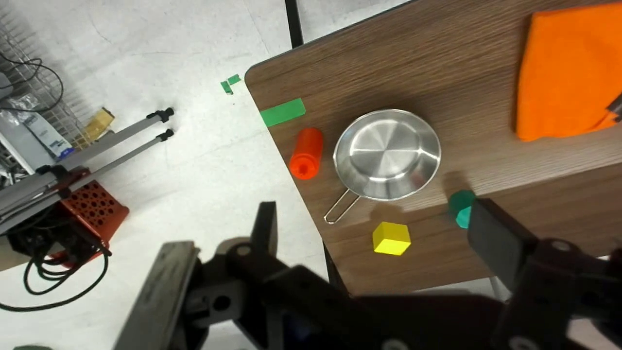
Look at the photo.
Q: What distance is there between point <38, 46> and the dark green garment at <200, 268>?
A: The camera can't see the dark green garment from here.
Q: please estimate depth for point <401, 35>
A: Roughly 41.0 cm
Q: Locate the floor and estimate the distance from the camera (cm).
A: <214, 194>, 145.0 cm
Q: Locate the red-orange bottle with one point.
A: <307, 151>
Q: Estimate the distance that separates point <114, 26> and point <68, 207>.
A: Roughly 66.6 cm
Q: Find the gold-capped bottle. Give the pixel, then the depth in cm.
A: The camera can't see the gold-capped bottle from here.
